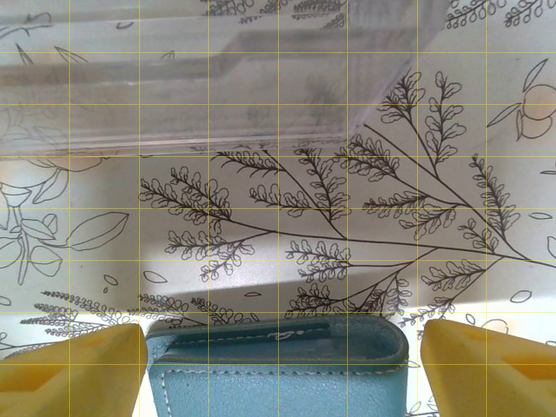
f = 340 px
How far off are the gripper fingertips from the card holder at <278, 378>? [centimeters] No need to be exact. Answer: My estimate: 1 centimetre.
